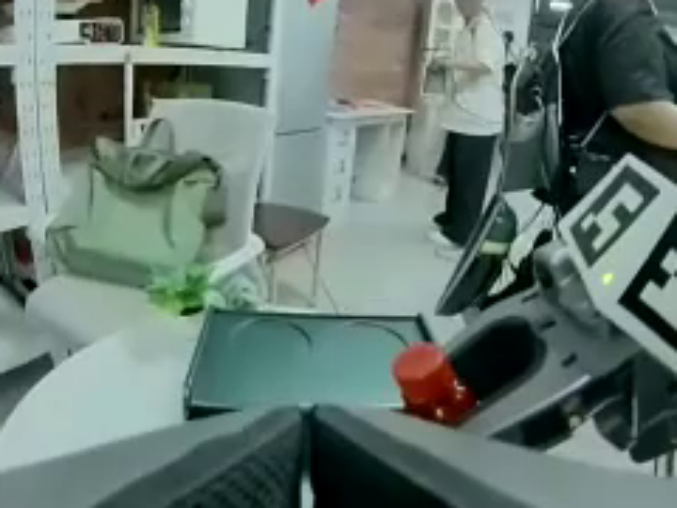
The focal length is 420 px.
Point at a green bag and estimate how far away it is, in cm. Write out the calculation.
Location: (150, 198)
Endpoints: (106, 278), (174, 151)
Size in the image = sqrt((174 - 106)^2 + (278 - 151)^2) = 144 px
Real size ≈ 38.6 cm
Distance = focal length * real size / size in the image = 420 * 38.6 / 144 = 112.6 cm
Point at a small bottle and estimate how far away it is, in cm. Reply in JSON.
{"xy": [432, 393], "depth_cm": 21.0}
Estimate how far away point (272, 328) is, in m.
0.443
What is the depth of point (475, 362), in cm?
25.8
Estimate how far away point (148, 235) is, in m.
1.051
